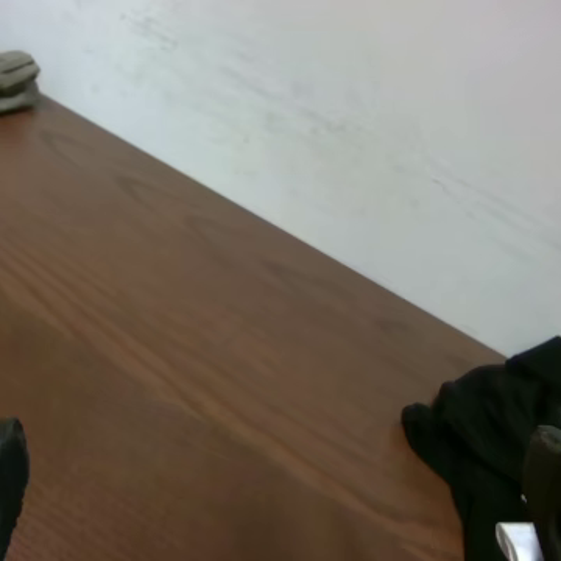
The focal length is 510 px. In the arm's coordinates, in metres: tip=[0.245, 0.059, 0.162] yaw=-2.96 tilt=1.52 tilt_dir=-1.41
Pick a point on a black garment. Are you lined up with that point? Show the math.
Black garment: at (469, 433)
Going straight down, the gripper lands: below the picture
Offset right in the picture: about 0.216 m
Offset up in the picture: about 0.223 m
Picture right, in the arm's axes = (cos(yaw), sin(yaw)) = (cos(-2.96), sin(-2.96)) = (-0.984, -0.181)
Picture up, in the arm's axes = (-sin(yaw), cos(yaw)) = (0.181, -0.984)
Move = offset right * picture right + offset up * picture up = 0.216 * (-0.984, -0.181) + 0.223 * (0.181, -0.984) = (-0.172, -0.259) m
Target = tip + move = (0.245, 0.059) + (-0.172, -0.259) = (0.073, -0.200) m
Length of the move = sqrt((-0.172)^2 + (-0.259)^2) = 0.311 m
Lined up (within 0.02 m)? 0.311 >= 0.02, so no
